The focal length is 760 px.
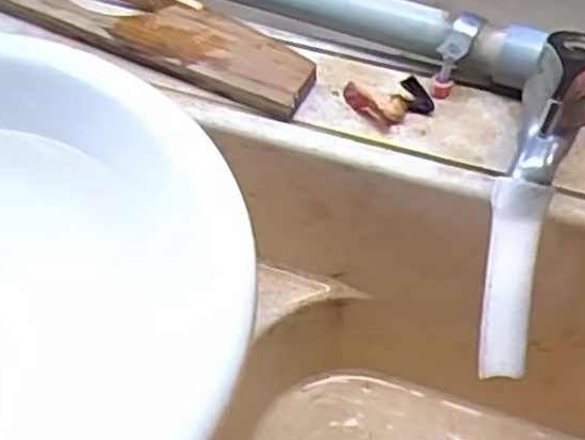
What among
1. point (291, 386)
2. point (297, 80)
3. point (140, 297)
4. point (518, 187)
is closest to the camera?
point (518, 187)

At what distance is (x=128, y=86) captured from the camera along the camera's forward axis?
394 mm

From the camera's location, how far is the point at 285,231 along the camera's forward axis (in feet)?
1.41

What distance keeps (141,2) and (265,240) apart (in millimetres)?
153

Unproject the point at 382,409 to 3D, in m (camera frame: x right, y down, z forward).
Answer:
(0.060, 0.126, 0.508)

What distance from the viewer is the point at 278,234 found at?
1.429 feet

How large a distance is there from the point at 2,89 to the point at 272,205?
16.3 cm

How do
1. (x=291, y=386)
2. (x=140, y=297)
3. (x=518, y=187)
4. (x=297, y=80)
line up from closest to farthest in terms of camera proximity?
(x=518, y=187) < (x=297, y=80) < (x=140, y=297) < (x=291, y=386)

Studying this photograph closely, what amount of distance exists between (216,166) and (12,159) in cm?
13.4

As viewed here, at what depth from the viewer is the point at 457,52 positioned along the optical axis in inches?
14.94

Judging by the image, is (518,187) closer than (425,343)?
Yes

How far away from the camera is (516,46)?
1.241ft

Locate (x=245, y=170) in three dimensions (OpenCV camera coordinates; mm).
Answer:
(-25, -26, 406)

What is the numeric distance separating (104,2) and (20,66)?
0.07 metres

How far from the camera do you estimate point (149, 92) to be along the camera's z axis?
39.3 cm

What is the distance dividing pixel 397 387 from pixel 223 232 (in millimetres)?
181

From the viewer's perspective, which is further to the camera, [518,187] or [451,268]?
[451,268]

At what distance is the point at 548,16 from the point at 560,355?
1.52 meters

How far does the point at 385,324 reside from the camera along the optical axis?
46.8cm

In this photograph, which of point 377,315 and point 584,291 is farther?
point 377,315

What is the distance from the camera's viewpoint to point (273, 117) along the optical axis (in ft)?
1.26

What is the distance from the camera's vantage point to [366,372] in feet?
1.68

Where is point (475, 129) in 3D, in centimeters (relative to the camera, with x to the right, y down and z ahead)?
(9.0, -4.5, 38.0)
